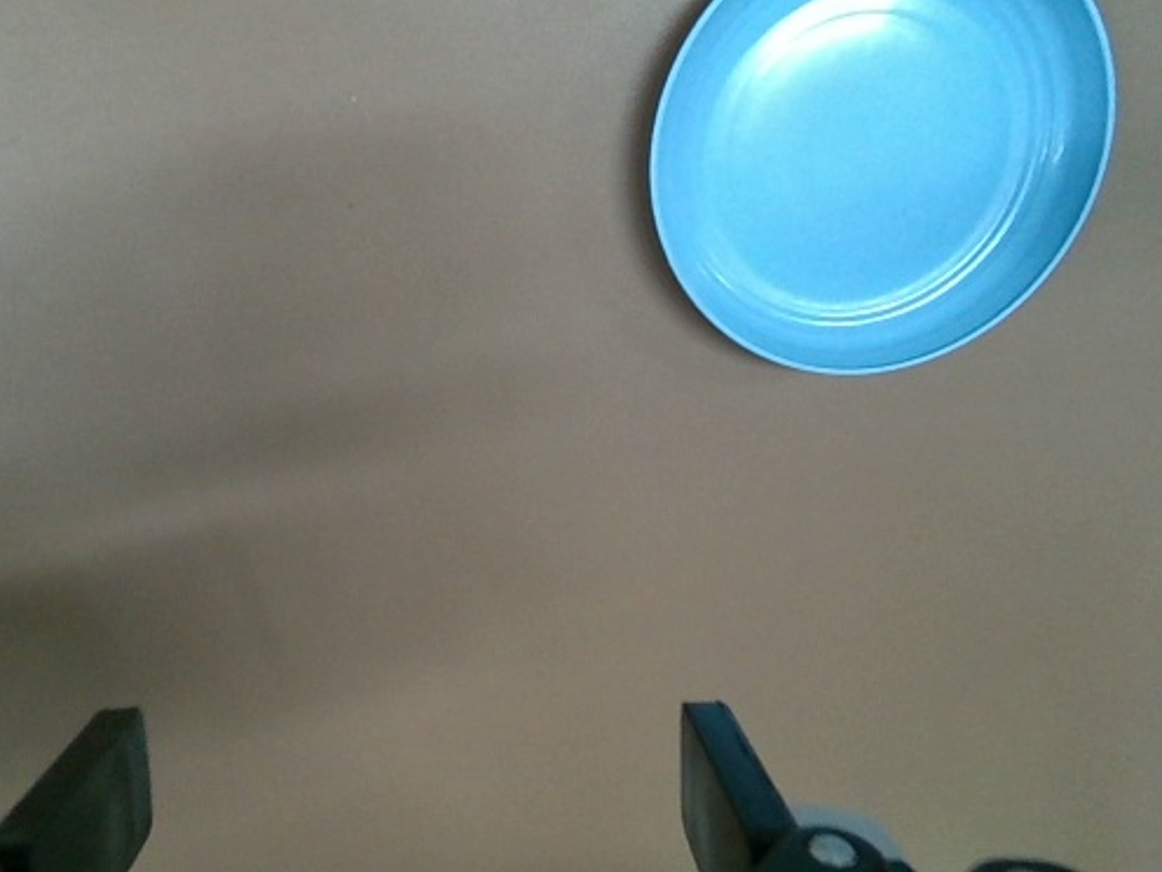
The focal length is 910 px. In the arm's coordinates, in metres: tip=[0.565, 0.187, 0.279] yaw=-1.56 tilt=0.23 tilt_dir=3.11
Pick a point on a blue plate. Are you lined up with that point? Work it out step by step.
Blue plate: at (884, 127)
Spot straight below the gripper: (451, 311)
Error right in the image ~ 0.194 m
Error up in the image ~ 0.083 m
Image right, in the arm's axes = (cos(yaw), sin(yaw)) = (cos(-1.56), sin(-1.56)) = (0.011, -1.000)
Image up, in the arm's axes = (-sin(yaw), cos(yaw)) = (1.000, 0.011)
Move = error right * image right + error up * image up = 0.194 * (0.011, -1.000) + 0.083 * (1.000, 0.011) = (0.085, -0.193) m
Target = tip + move = (0.565, 0.187) + (0.085, -0.193) = (0.650, -0.006) m
Distance to move = sqrt(0.085**2 + (-0.193)**2) = 0.211 m
Lined up (within 0.02 m)? 0.211 >= 0.02, so no
